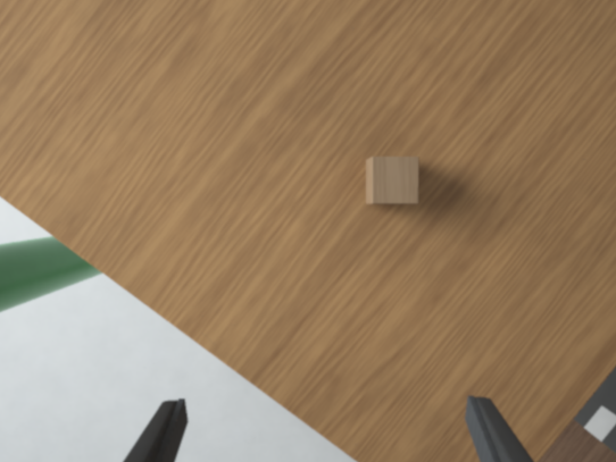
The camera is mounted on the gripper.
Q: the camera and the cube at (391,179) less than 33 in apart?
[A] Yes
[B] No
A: A
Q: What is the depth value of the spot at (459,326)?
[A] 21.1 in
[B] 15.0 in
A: B
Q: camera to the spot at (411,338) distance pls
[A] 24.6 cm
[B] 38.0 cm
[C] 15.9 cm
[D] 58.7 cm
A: B
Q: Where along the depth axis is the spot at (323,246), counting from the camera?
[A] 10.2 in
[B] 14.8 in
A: B
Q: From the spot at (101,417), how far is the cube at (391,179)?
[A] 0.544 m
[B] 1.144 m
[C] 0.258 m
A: B
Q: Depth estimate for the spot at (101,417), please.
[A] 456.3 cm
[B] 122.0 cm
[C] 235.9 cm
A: B
